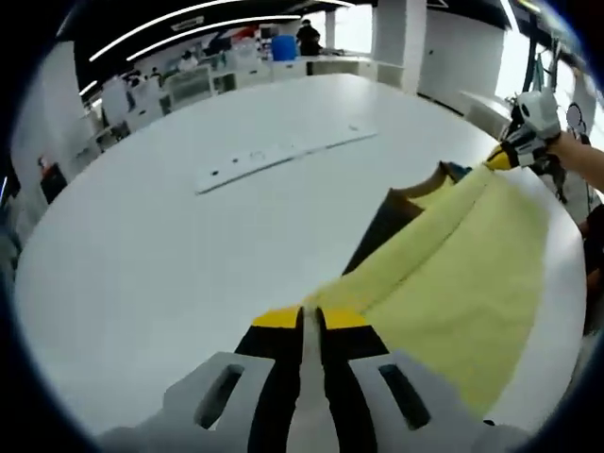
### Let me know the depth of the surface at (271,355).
roughly 0.063 m

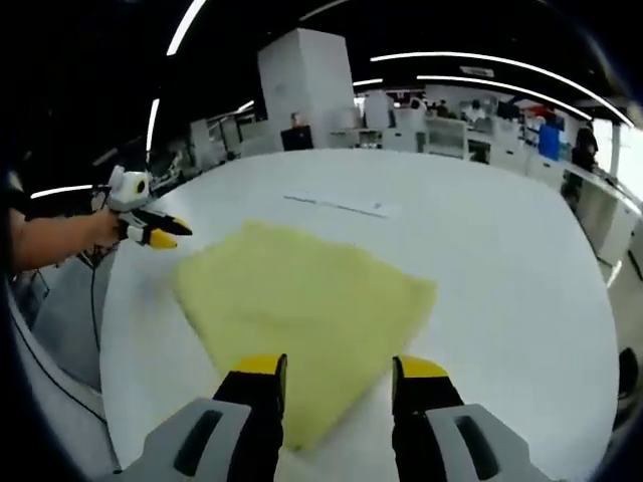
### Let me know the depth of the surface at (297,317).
roughly 0.219 m

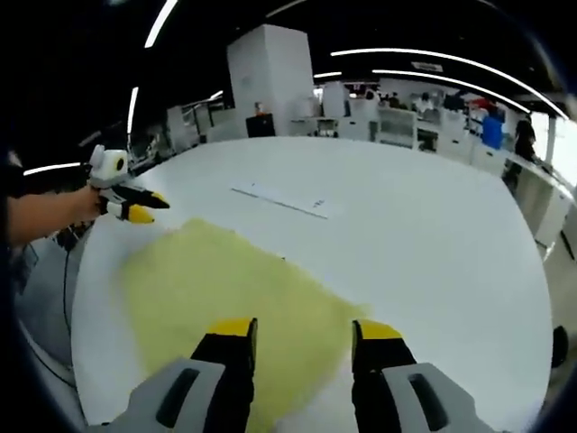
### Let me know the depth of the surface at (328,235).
roughly 0.292 m

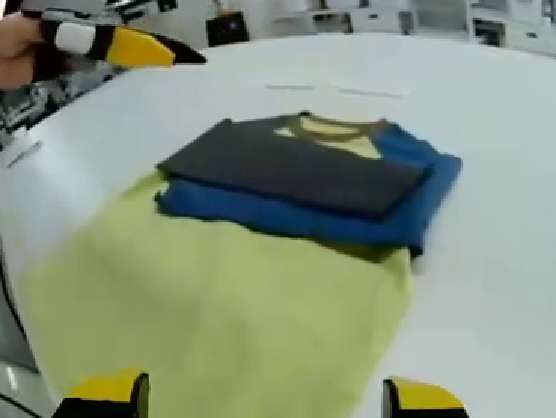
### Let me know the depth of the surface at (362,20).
roughly 2.034 m

